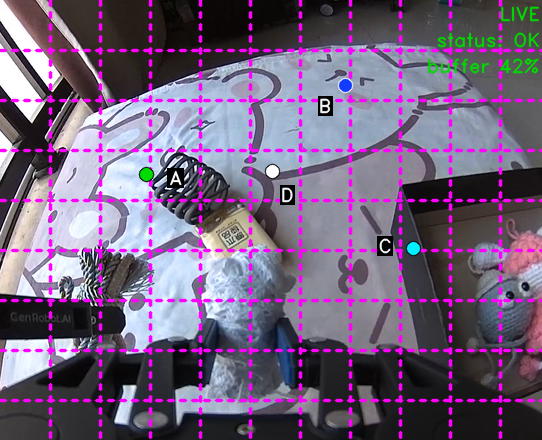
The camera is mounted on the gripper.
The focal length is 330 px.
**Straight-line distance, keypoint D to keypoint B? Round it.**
The distance of keypoint D from keypoint B is about 8 inches.

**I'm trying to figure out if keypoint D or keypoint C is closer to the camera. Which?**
In this photo, of keypoint D and keypoint C, the one closer to the camera is keypoint C.

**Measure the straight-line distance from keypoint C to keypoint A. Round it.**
Measured point to point, keypoint C and keypoint A are 14 inches apart.

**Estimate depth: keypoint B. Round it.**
The depth at keypoint B is 18 inches.

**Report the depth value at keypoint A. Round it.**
The z-distance from the camera to keypoint A is 17 inches.

